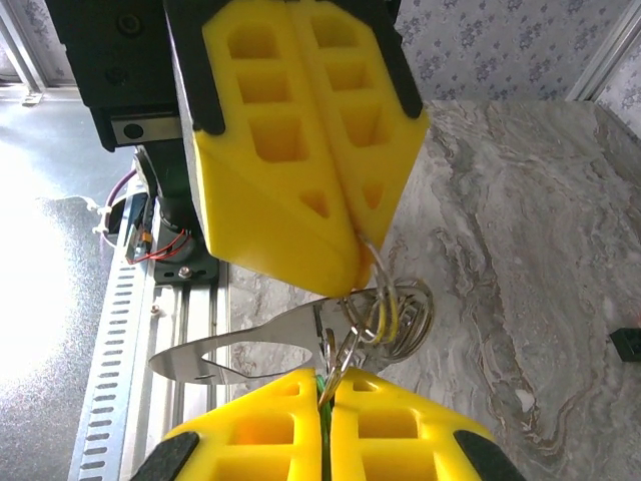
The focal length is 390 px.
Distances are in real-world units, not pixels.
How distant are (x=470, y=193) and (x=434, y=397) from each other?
30.7 cm

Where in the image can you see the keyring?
[401,311]

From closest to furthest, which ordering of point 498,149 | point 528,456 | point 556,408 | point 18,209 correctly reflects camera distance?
1. point 528,456
2. point 556,408
3. point 18,209
4. point 498,149

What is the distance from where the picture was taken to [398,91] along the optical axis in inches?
3.40

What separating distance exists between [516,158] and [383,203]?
644 mm

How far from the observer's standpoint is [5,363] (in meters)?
0.367

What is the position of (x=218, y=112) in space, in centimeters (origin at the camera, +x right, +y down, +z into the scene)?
(-1.9, -2.4, 7.3)

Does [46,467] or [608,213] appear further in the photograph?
[608,213]

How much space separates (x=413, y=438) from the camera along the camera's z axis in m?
0.069

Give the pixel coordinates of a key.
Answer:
[230,353]

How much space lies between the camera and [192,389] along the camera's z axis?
0.369 m

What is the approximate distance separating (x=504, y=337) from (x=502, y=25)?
0.557 meters

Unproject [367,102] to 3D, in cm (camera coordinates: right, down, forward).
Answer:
(1.0, -2.9, 8.3)

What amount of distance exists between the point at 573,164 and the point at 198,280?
609 millimetres

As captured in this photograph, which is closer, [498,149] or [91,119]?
[91,119]

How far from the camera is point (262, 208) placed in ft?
0.238

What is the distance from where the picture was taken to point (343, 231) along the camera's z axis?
7.2 cm

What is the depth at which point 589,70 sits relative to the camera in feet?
2.548

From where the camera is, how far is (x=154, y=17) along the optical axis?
3.86 inches
